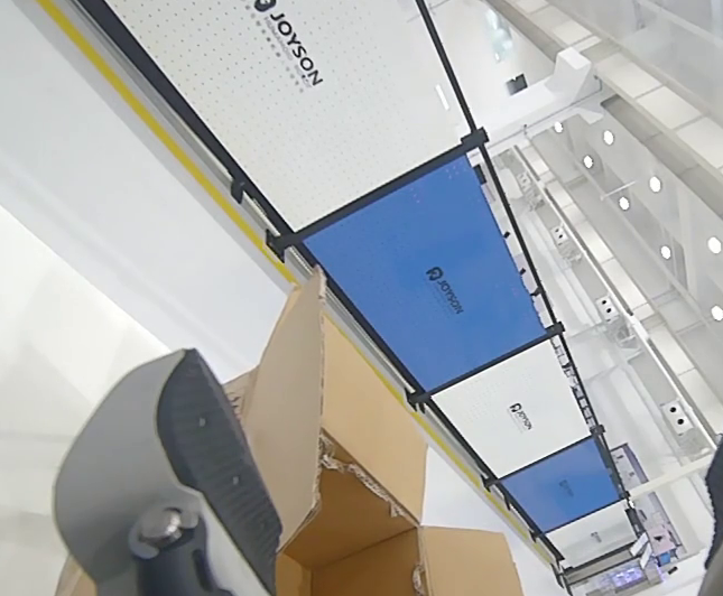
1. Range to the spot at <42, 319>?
Maybe 21.3 inches.
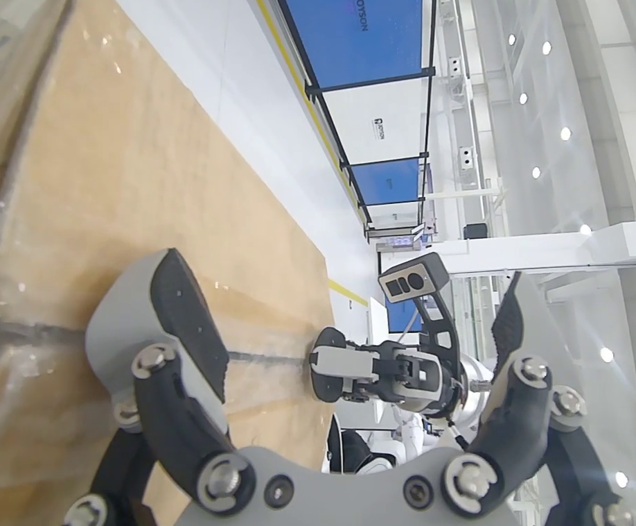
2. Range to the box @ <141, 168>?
Maybe 5.0 inches.
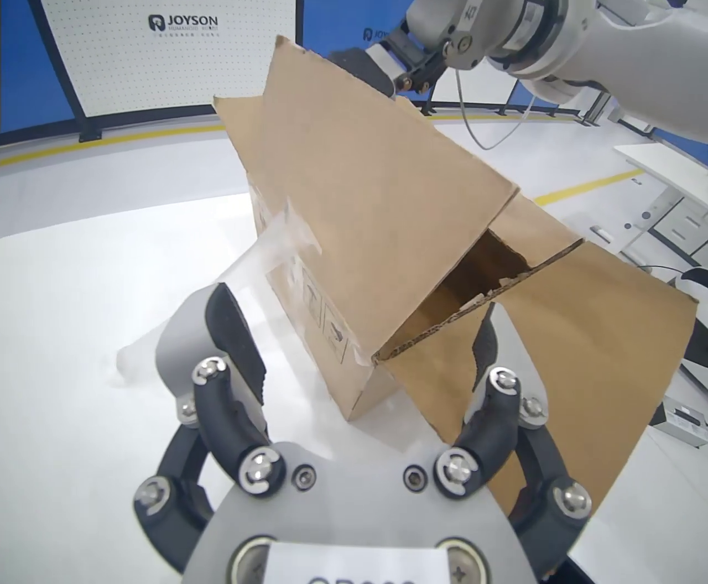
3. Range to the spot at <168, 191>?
Maybe 56.2 inches.
